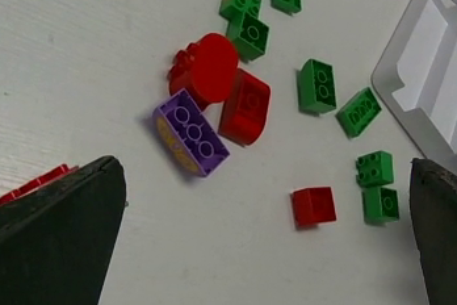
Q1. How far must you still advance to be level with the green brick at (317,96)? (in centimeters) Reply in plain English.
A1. The gripper's remaining advance to be level with the green brick at (317,96) is 25.1 cm.

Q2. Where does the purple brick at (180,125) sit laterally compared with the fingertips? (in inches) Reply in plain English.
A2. The side-to-side move that centers the gripper on the purple brick at (180,125) is 2.9 in left.

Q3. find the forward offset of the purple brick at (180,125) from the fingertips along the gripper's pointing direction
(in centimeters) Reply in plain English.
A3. The purple brick at (180,125) lies ahead of the gripper tips, along the gripper axis, by 15.7 cm.

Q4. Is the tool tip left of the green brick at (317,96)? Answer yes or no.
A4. Yes

